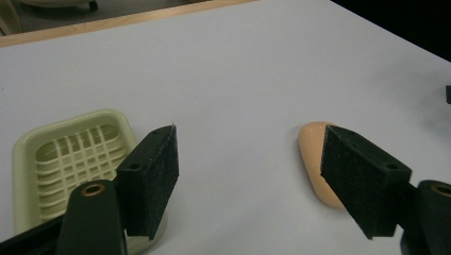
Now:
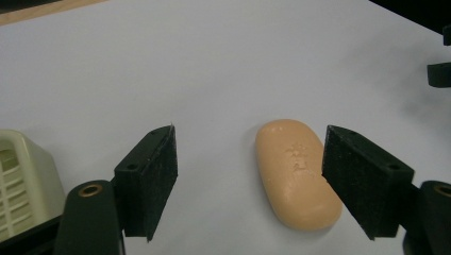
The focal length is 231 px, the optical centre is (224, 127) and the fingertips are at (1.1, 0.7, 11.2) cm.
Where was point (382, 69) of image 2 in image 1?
[403, 90]
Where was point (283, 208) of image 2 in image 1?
[322, 189]
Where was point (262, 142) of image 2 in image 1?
[304, 138]
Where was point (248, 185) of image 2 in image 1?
[291, 171]
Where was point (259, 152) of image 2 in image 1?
[301, 145]
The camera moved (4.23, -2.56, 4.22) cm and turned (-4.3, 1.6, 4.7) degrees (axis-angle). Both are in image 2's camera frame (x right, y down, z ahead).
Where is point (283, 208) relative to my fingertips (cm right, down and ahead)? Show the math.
Same point in image 1: (322, 189)
Lens distortion: small
Without the rotation = (322, 189) rotated by (4.3, -1.6, -4.7) degrees = (317, 162)
Disparity in y = 162 − 208 = -46 px
Pixels from centre = 162 − 127 = 35 px
Depth = (focal length × move down − pixels from centre × move ahead) / disparity = (231 × (-2.56) − 35 × 4.22) / (-46) = (-591.36 − 147.7) / (-46) = -739.06 / (-46) = 16.1 cm
Right of the camera = (x − centre x) × depth / focal length = (283 − 224) × 16.1 / 231 = 4.1 cm
Down from the camera = (y − centre y) × depth / focal length = (208 − 127) × 16.1 / 231 = 5.6 cm
Offset = (right, down, depth) − fingertips = (4.1, 5.6, 16.1) − (1.1, 0.7, 11.2) = (3.0, 4.9, 4.9) cm
Would the fingertips close on that exact spot? no
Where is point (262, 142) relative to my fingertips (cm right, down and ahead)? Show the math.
Same point in image 1: (304, 138)
Lens distortion: small
Without the rotation = (304, 138) rotated by (4.3, -1.6, -4.7) degrees = (297, 114)
Disparity in x = 297 − 262 = 35 px
Pixels from centre = 297 − 224 = 73 px
Depth = (focal length × move right − pixels from centre × move ahead) / disparity = (231 × 4.23 − 73 × 4.22) / 35 = (977.13 − 308.06) / 35 = 669.07 / 35 = 19.1 cm
Right of the camera = (x − centre x) × depth / focal length = (262 − 224) × 19.1 / 231 = 3.1 cm
Down from the camera = (y − centre y) × depth / focal length = (142 − 127) × 19.1 / 231 = 1.2 cm
Offset = (right, down, depth) − fingertips = (3.1, 1.2, 19.1) − (1.1, 0.7, 11.2) = (2.0, 0.5, 7.9) cm
Would the fingertips close on that exact spot? no
